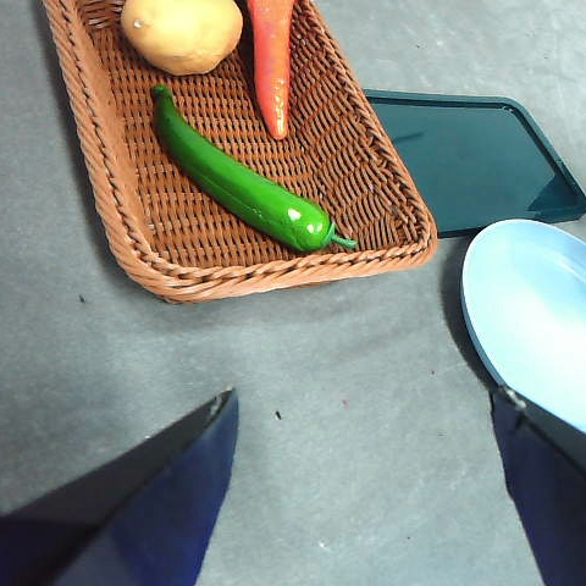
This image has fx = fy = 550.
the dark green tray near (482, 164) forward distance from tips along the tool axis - 43.5 centimetres
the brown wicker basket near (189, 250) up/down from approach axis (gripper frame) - down by 2.0 centimetres
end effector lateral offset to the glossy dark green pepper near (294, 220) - left by 4.6 centimetres
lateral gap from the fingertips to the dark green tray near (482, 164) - right by 10.8 centimetres
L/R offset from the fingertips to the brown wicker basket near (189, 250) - left by 10.7 centimetres
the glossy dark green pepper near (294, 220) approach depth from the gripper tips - 22.7 centimetres
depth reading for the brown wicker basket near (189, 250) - 32.9 centimetres
